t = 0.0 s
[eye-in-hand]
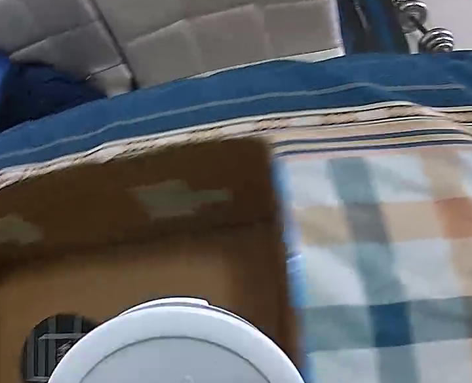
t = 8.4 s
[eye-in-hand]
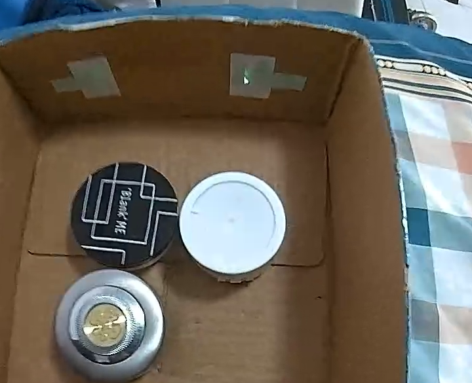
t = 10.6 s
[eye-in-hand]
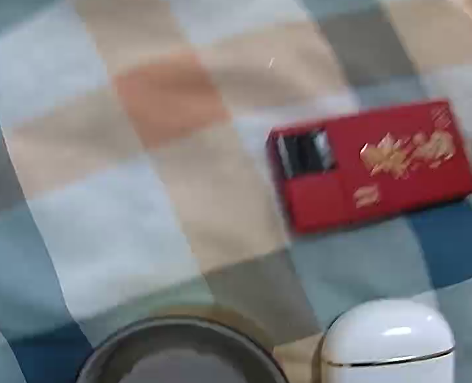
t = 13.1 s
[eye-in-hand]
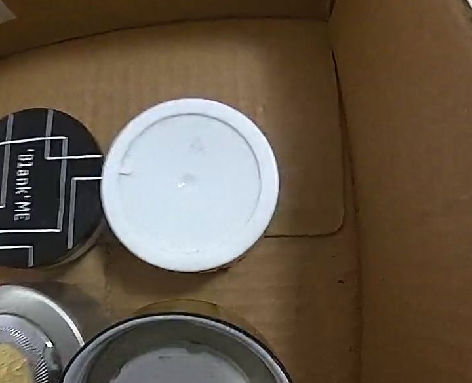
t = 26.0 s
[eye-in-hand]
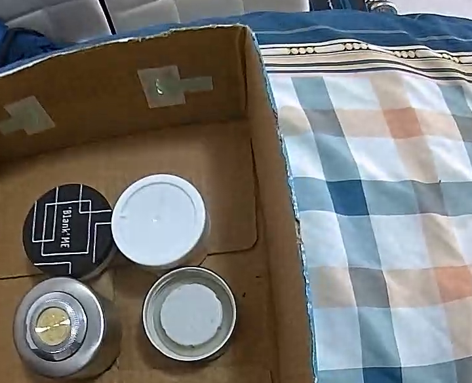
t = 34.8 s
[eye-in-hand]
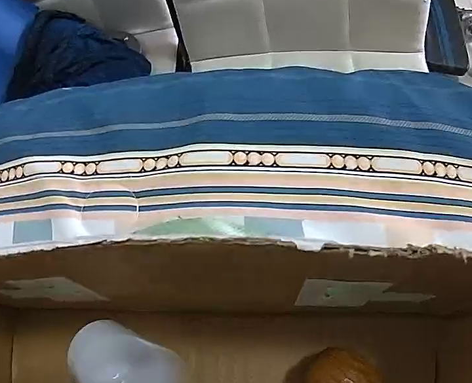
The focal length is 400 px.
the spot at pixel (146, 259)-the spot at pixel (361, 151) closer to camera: the spot at pixel (146, 259)
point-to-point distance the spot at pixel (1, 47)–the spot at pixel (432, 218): 701 mm
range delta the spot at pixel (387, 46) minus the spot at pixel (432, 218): 428 mm
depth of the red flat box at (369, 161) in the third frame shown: 129 mm
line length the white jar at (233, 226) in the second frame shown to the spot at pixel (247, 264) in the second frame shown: 26 mm
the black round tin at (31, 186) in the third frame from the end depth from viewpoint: 162 mm
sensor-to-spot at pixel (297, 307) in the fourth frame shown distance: 180 mm
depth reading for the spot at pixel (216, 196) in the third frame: 131 mm
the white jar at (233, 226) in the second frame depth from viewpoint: 259 mm
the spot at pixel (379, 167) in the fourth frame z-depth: 161 mm
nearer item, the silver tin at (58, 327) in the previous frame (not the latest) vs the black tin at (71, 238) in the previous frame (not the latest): the silver tin
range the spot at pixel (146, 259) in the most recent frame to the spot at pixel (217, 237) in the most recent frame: 28 mm
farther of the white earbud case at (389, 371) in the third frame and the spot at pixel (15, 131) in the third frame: the spot at pixel (15, 131) in the third frame
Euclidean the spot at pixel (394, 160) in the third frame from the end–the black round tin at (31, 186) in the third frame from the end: 149 mm
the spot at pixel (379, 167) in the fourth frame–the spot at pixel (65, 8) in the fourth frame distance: 172 mm
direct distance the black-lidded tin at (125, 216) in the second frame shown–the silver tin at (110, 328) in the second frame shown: 81 mm
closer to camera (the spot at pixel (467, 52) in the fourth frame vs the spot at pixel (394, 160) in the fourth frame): the spot at pixel (467, 52) in the fourth frame
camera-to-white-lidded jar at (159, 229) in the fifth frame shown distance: 274 mm
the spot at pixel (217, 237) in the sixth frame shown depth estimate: 104 mm
